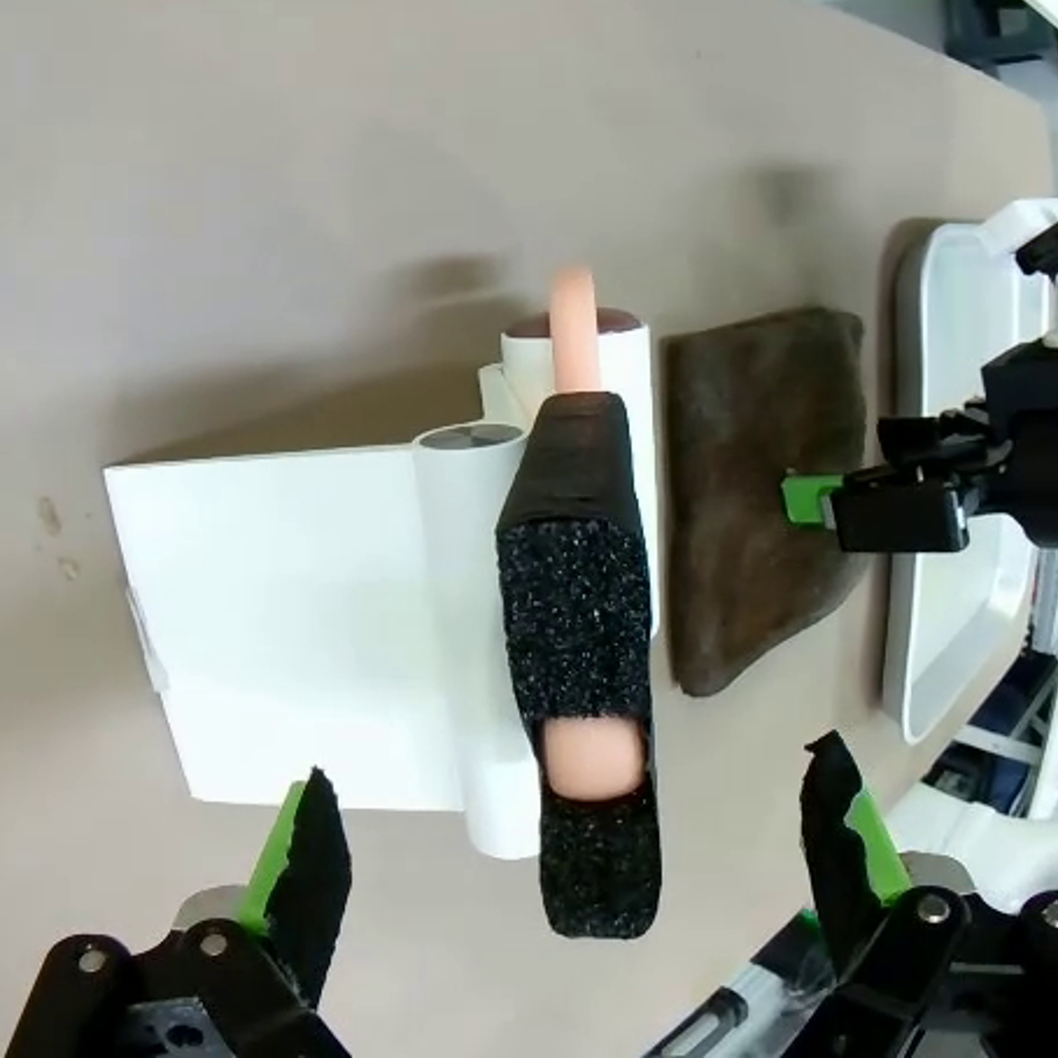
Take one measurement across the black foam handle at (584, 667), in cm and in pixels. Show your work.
Physical span ≈ 2.0 cm
Edges: (511, 676), (648, 661)
Apparent span = √((648 − 511)² + (676 − 661)²) = 138 px
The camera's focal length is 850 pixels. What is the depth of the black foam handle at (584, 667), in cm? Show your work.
Depth = focal length × physical span ÷ apparent span = 850 × 2.0 ÷ 138 = 12.3 cm
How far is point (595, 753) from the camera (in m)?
0.126
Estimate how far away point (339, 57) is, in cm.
22.1
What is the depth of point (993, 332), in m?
0.584
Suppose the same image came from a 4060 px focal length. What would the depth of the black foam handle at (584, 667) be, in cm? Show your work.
Depth = focal length × physical span ÷ apparent span = 4060 × 2.0 ÷ 138 = 58.8 cm
